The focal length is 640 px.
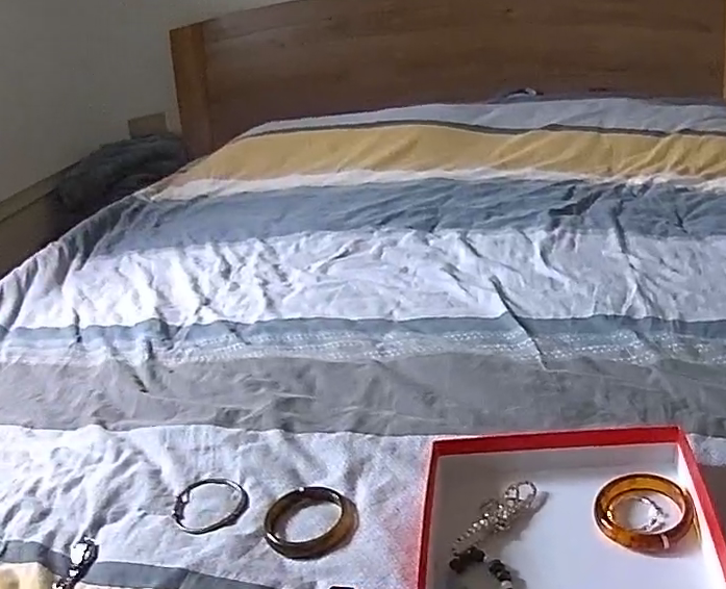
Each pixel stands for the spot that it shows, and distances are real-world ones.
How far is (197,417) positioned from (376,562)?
0.299m

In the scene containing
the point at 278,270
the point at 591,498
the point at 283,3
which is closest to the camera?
the point at 591,498

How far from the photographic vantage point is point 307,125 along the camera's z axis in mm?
1736

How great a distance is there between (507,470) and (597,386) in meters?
0.161

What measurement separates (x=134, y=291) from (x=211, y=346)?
340 millimetres

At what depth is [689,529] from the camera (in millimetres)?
404

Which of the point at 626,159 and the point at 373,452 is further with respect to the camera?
the point at 626,159

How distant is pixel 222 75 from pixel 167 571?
1899 millimetres

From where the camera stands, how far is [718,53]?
160.2cm

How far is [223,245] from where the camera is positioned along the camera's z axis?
1.230 m

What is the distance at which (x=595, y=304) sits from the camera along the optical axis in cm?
77.5

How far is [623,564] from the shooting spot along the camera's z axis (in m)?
0.393

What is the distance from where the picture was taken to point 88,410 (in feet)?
2.406

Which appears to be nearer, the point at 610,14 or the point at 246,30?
the point at 610,14

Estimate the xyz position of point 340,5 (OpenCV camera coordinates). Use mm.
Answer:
(-122, -907, 1885)

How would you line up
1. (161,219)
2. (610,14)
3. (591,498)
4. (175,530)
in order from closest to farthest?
(591,498) < (175,530) < (161,219) < (610,14)

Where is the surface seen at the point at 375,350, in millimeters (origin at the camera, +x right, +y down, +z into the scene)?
(15, 64, 745)

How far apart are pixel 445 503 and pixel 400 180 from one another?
3.388 ft

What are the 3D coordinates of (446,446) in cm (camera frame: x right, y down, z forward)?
(6.6, 12.2, 50.2)

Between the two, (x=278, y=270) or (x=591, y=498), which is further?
(x=278, y=270)

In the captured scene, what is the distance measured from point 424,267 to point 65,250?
0.882m

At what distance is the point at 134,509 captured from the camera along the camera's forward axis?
0.549 m

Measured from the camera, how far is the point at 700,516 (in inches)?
15.61
